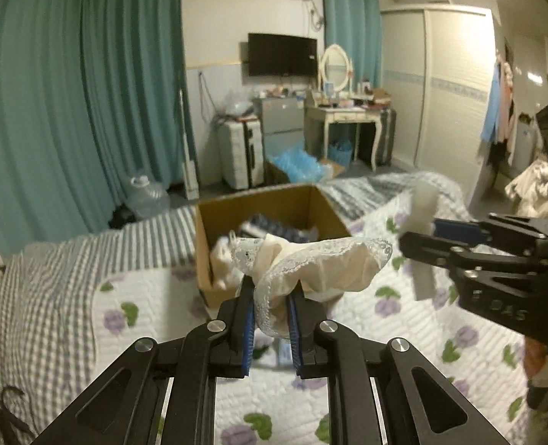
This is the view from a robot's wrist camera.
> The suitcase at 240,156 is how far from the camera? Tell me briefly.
Approximately 1.83 metres.
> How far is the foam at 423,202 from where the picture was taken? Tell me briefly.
Around 0.13 metres.
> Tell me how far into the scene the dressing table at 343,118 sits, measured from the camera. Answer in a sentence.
I'd estimate 1.99 metres.
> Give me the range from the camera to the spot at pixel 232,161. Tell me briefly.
Roughly 1.86 metres.
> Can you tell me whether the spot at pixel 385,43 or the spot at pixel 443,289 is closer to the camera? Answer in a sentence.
The spot at pixel 443,289 is the nearer one.
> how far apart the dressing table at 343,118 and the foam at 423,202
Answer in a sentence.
It comes to 2.16 metres.
